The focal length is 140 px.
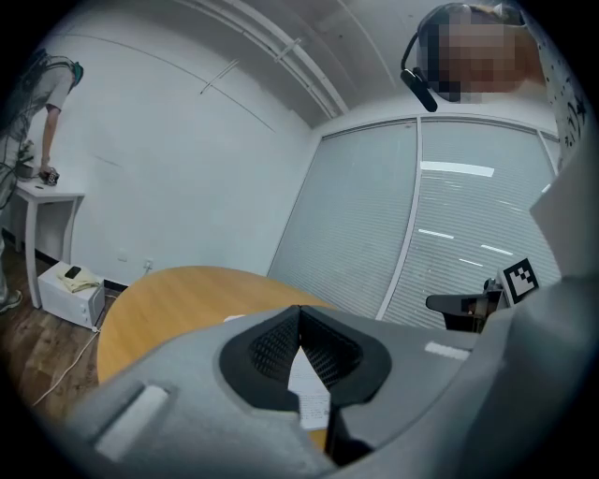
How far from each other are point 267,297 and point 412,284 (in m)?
0.774

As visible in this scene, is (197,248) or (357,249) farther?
(197,248)

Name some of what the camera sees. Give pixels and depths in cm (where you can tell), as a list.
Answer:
- glass wall (458, 234)
- counter (178, 290): 37.4 cm

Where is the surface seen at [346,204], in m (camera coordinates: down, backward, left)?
(-0.276, -1.102, -0.389)

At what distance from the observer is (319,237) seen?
3.875ft

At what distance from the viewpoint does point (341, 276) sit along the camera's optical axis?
0.948 m

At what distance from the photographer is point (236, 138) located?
121.8 cm

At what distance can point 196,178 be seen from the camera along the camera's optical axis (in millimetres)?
1065

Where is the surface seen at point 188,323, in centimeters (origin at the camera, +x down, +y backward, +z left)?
(21.8, -27.4, 28.2)

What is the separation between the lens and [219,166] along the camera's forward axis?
46.29 inches

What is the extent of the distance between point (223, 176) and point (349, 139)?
4.489 ft

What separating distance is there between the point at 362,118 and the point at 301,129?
84.4 cm

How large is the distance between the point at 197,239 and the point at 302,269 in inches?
39.54

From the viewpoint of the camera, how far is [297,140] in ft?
5.534

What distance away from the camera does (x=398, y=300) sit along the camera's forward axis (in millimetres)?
654

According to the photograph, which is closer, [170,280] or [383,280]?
[170,280]

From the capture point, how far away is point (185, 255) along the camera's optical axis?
109.1cm

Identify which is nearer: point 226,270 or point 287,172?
point 226,270
